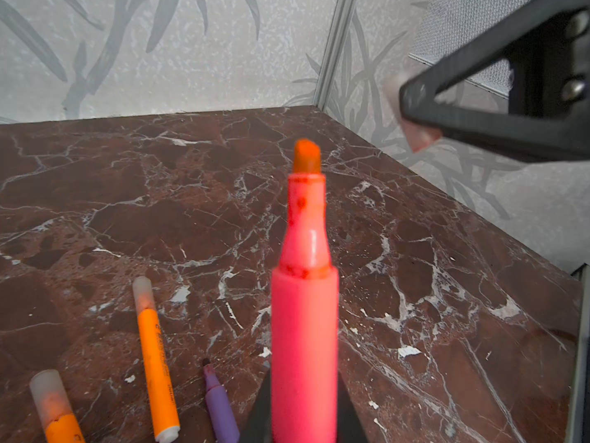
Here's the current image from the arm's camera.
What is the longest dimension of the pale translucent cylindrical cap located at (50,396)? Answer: about 3.5 cm
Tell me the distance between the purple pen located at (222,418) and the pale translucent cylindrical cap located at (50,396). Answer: about 11.5 cm
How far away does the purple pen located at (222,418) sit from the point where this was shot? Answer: about 20.0 cm
